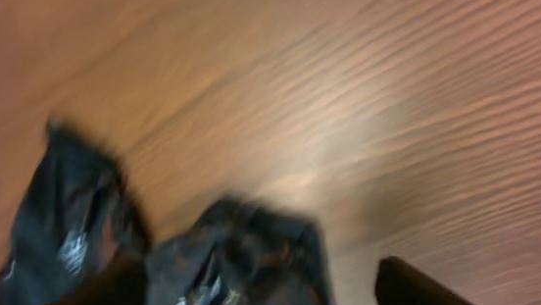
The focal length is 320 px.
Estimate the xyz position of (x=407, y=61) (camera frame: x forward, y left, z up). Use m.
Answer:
(0.279, -0.118, 0.079)

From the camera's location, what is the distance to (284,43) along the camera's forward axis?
12.05 inches

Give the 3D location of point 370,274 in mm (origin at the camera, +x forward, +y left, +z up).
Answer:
(282, -89, -108)

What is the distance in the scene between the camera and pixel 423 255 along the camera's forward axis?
0.27 metres

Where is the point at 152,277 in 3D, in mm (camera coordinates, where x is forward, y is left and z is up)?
(302, 114, -121)

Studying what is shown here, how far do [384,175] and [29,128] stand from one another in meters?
0.41

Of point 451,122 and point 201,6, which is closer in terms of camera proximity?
point 451,122

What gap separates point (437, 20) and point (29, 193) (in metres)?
0.45

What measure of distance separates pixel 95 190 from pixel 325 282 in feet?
0.82

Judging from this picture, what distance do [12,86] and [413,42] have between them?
1.528ft

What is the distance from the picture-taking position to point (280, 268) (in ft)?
0.96

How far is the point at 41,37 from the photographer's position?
381 mm

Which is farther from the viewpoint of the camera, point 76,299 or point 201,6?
point 201,6

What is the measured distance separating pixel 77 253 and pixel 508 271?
395 millimetres

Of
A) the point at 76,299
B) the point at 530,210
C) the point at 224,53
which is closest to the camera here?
the point at 76,299

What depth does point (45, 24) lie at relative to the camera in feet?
1.25

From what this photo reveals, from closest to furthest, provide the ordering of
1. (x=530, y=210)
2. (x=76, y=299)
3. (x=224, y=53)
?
(x=76, y=299) < (x=530, y=210) < (x=224, y=53)

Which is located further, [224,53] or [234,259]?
[224,53]

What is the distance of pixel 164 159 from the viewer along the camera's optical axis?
33.5cm

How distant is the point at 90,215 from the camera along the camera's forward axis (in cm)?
32.4

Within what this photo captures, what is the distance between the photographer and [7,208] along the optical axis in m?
0.39

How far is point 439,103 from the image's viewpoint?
0.27 m

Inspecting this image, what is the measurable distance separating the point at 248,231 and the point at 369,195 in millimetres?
117
